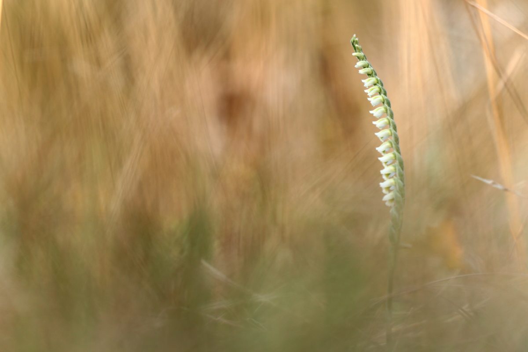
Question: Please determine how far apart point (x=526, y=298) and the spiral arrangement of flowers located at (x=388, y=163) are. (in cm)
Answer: 11.2cm.

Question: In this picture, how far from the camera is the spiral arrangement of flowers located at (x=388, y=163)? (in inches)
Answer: 15.3in.

